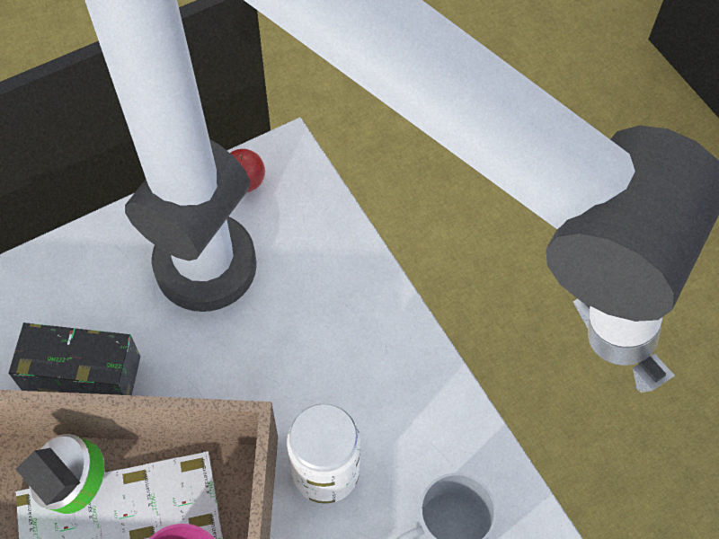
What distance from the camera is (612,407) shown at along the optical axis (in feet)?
7.385

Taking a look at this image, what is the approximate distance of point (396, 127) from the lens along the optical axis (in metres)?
2.589

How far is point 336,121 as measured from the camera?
259.5 cm

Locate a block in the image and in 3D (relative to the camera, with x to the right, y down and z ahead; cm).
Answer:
[48, 475], at (-33.0, 21.8, 110.5)

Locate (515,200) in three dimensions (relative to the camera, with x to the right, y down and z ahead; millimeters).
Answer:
(372, -164, 2492)

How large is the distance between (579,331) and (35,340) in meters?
1.402

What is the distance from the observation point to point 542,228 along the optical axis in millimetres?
2457

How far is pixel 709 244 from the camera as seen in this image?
2.441 metres

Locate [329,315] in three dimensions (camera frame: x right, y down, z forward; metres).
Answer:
(-0.039, 0.059, 1.337)

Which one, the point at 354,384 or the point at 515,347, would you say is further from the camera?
the point at 515,347

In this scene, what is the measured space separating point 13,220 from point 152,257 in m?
0.346

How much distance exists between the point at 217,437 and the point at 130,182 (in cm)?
56.4

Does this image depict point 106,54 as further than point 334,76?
No

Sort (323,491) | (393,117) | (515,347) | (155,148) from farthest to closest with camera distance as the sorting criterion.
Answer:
(393,117) > (515,347) > (323,491) > (155,148)

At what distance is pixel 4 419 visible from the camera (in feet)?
3.969

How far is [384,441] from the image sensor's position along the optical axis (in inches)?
49.58

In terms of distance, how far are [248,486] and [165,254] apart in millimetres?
317

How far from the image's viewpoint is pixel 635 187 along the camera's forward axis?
74.9cm

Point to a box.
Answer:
(74,360)
